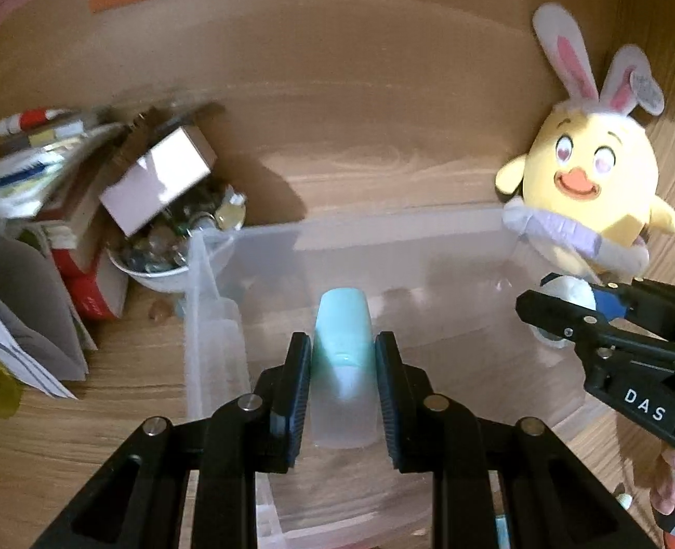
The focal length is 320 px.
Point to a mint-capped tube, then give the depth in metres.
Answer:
(343, 337), 0.114 metres

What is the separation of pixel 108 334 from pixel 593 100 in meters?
0.489

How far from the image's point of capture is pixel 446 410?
0.073 m

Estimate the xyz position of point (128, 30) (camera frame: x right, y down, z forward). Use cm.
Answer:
(-15.1, -17.1, 13.9)

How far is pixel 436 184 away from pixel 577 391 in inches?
9.77

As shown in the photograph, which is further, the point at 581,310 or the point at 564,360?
the point at 564,360

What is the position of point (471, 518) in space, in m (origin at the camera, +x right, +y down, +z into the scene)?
(0.023, 0.044, 0.041)

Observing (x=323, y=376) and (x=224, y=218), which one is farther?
(x=224, y=218)

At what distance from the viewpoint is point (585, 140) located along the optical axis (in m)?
0.206

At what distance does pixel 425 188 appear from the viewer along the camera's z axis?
1.057ft

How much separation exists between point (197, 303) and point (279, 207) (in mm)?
175

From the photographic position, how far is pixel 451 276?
10.15 inches

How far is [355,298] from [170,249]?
4.89 inches

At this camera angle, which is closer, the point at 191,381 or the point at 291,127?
the point at 191,381

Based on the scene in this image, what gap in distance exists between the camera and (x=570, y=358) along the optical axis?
8.32 inches

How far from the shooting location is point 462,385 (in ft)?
0.650

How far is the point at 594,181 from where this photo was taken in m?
0.206

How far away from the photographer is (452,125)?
273 millimetres
